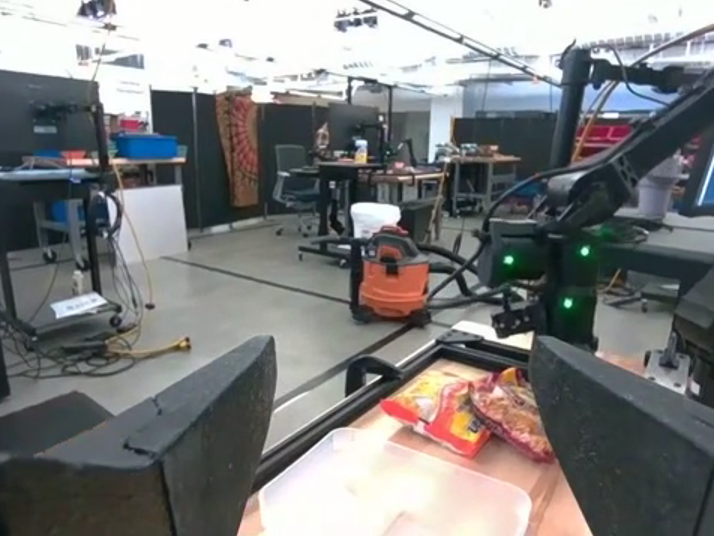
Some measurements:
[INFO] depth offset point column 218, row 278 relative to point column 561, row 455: 4.3 metres
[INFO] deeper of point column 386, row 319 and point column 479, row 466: point column 386, row 319
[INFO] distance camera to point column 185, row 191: 5.5 metres
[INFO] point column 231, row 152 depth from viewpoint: 5.7 metres
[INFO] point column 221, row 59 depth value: 5.6 metres
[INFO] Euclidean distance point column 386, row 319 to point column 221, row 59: 3.9 metres
